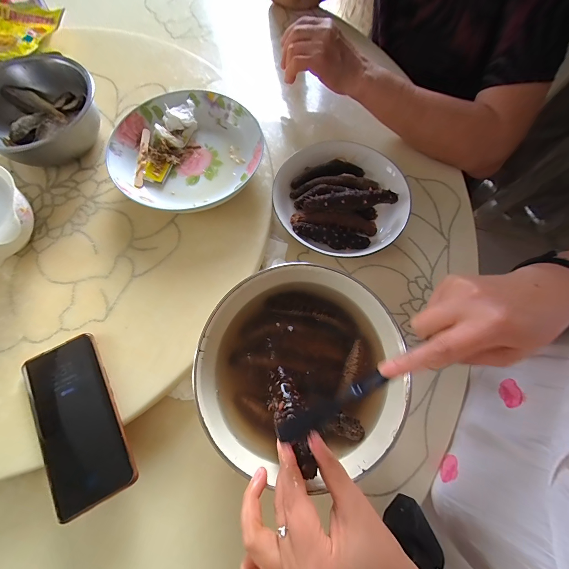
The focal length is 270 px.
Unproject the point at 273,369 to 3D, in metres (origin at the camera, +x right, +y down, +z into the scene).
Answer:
(-0.012, 0.092, 0.289)

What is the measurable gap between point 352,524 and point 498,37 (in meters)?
0.65

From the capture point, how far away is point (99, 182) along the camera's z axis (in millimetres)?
364

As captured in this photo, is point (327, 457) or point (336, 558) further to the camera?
point (327, 457)

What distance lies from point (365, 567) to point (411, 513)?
0.11 metres

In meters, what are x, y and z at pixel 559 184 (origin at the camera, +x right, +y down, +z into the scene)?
(1.019, -0.372, 0.989)

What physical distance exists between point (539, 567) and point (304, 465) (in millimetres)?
169

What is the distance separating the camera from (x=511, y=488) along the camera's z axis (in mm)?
217

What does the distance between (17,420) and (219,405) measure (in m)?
0.21

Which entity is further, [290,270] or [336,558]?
[290,270]

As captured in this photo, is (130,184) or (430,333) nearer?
(430,333)

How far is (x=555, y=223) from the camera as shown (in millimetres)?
1058

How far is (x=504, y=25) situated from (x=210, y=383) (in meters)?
0.61

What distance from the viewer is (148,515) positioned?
0.28 meters

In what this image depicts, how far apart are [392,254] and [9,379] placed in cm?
48.1

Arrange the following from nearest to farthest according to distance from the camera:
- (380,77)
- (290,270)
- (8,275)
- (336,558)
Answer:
1. (336,558)
2. (290,270)
3. (8,275)
4. (380,77)

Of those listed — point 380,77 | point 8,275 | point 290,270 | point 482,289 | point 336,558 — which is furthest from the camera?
point 380,77

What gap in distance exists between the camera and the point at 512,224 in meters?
1.17

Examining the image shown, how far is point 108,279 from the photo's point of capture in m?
0.32

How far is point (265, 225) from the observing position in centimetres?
35.1

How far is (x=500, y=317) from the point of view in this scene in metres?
0.18

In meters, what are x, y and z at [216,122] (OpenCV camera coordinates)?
(-0.098, -0.233, 0.383)

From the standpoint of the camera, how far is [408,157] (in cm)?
43.1
